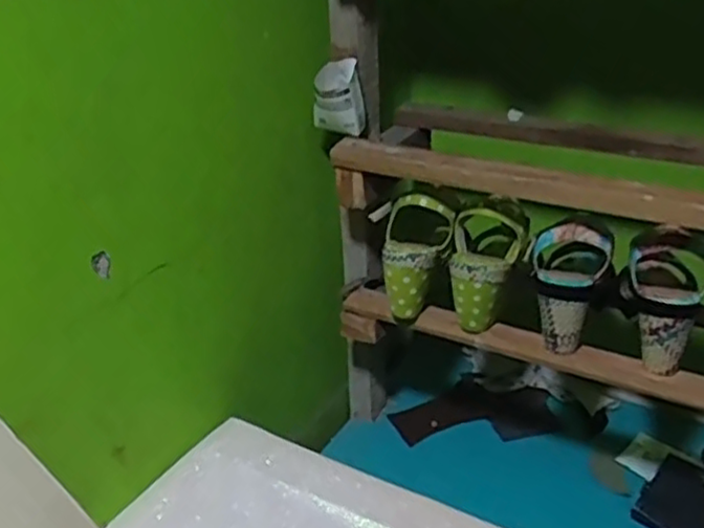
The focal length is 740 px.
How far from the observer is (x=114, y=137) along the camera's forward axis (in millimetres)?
678

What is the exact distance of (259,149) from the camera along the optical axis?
88.2 cm

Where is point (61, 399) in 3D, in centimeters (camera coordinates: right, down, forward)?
(-25.8, 12.0, 65.9)

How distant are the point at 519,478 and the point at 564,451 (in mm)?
72

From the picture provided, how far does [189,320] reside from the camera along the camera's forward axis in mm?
808

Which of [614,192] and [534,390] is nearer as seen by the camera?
[614,192]

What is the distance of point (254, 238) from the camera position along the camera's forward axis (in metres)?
0.910

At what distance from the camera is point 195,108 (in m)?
0.767

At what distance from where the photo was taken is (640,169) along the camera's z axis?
2.864ft

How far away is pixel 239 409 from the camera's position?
35.51 inches

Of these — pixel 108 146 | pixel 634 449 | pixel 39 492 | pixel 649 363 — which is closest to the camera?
pixel 39 492

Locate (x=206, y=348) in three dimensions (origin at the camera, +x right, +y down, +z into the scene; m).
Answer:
(-0.165, 0.096, 0.845)

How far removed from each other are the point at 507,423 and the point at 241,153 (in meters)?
0.554

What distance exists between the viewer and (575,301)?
2.459 ft

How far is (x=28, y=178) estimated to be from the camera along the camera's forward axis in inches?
23.43

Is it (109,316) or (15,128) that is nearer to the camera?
(15,128)

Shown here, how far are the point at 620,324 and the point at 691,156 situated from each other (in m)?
0.219

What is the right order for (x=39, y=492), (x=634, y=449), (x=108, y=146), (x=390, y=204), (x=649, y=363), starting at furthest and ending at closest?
(x=634, y=449) > (x=390, y=204) > (x=649, y=363) > (x=108, y=146) > (x=39, y=492)

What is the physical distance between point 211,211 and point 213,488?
0.985 ft

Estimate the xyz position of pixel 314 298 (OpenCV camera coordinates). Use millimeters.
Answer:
(-52, 48, 1036)

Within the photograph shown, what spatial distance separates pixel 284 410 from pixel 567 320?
40.1 cm

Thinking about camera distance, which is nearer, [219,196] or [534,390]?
[219,196]

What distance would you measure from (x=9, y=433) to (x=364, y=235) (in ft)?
1.640
